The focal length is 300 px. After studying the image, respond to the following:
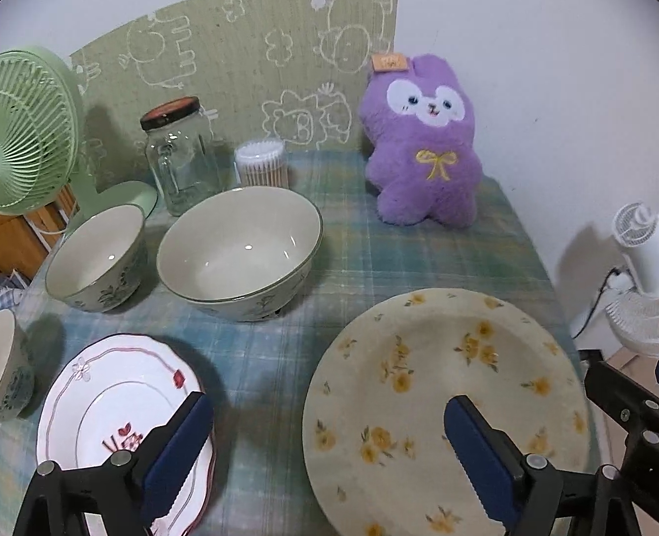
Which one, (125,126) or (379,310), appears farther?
(125,126)

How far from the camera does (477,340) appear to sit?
0.21 metres

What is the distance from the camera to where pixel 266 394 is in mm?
200

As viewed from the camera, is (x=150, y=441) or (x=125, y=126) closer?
(x=150, y=441)

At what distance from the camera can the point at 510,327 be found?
0.20 metres

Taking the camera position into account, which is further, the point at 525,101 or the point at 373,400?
the point at 525,101

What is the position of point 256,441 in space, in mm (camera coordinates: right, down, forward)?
(-50, 115, 176)

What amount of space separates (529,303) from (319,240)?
0.21 m

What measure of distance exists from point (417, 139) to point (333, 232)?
0.435 ft

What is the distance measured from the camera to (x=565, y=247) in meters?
0.51

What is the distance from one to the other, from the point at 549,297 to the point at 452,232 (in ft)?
0.43

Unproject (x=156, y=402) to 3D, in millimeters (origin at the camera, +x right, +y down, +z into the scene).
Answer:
(-132, 97, 185)

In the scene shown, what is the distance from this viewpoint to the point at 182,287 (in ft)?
0.66

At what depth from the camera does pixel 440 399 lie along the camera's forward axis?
0.19 meters

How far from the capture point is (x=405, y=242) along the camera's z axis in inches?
12.07

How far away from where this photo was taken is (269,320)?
244 mm

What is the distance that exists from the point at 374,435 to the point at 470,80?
0.43m

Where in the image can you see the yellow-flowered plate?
[438, 408]
